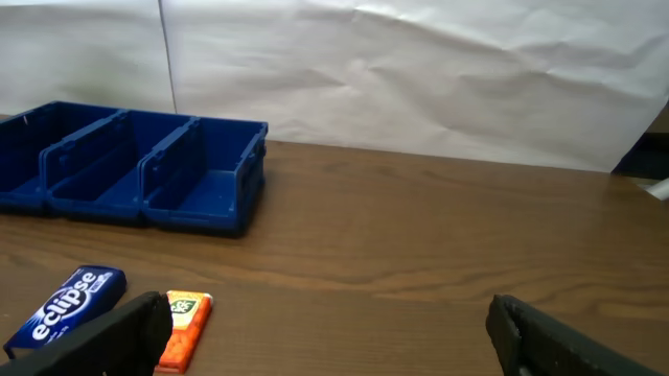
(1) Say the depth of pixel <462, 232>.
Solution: 16.7 in.
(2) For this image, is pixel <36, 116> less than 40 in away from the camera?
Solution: Yes.
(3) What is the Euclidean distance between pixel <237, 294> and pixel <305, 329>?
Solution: 2.9 in.
